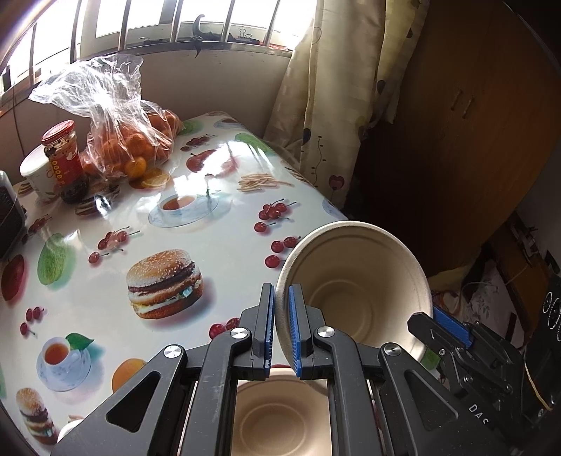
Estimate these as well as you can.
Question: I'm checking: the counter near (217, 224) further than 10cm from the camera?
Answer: Yes.

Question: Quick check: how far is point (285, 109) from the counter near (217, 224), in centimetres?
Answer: 50.5cm.

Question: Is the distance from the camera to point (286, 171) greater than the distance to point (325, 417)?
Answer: Yes.

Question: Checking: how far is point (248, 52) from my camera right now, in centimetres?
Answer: 45.5cm.

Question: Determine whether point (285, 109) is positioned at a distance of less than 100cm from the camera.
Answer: Yes.

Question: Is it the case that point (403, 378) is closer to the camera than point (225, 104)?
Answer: Yes.

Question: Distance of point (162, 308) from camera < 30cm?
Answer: Yes.

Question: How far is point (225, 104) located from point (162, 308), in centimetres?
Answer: 58.8cm.

